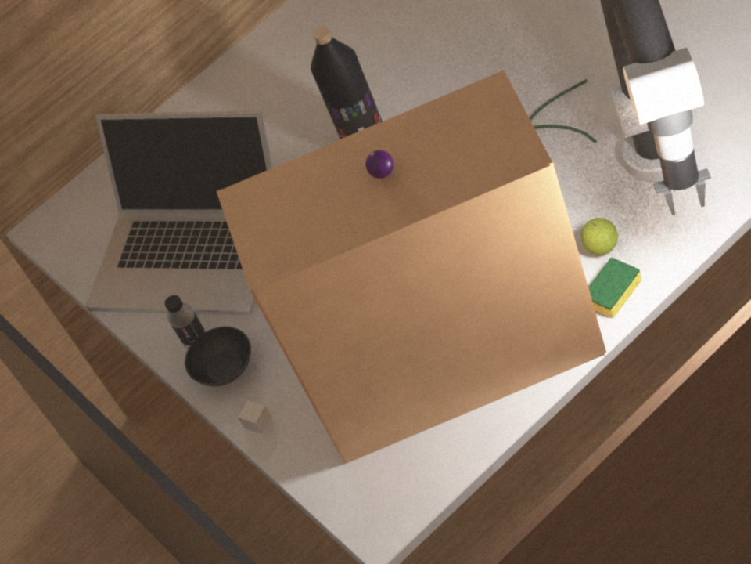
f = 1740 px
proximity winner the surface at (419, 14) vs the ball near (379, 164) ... The ball near (379, 164).
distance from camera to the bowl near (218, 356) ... 3.12 m.
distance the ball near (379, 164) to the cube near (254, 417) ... 0.62 m.
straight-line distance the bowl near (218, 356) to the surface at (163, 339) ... 0.13 m.
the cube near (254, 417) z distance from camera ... 2.98 m.
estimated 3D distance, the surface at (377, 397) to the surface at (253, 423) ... 0.28 m.
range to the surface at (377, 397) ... 2.81 m.
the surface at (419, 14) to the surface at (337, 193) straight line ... 1.01 m.
